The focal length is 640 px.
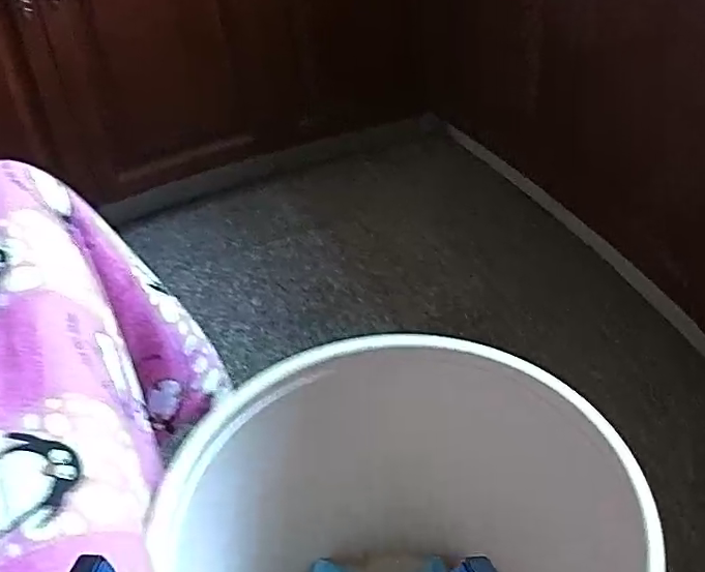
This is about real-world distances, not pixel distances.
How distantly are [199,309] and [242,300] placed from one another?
81mm

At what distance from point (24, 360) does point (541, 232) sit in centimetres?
113.9

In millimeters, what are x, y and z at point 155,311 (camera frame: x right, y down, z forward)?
(-146, 17, 461)

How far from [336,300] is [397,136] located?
56.7cm

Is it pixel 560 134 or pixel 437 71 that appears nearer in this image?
pixel 560 134

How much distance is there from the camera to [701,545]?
74.3cm

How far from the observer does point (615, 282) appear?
3.745 feet

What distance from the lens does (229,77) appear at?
4.137 ft

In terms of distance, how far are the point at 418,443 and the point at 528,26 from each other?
0.951 meters

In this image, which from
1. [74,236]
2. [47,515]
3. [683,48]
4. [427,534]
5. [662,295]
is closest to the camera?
[47,515]

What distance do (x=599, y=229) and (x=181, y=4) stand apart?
2.915 ft

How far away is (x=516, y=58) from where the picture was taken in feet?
3.879

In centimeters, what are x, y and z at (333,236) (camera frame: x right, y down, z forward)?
(-3.6, -10.0, 129.2)

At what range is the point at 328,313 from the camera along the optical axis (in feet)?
3.687

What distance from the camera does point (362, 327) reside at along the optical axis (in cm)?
109.5

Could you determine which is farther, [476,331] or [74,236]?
[476,331]

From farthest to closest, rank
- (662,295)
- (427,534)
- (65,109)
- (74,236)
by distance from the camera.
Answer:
(65,109)
(662,295)
(427,534)
(74,236)

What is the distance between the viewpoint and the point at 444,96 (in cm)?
146.4

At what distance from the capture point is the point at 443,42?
53.92 inches

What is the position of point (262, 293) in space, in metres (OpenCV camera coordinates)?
(-0.165, 0.013, 1.171)

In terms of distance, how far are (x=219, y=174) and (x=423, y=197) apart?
0.445 m

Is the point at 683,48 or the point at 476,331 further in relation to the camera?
the point at 476,331

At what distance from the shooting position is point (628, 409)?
3.043ft
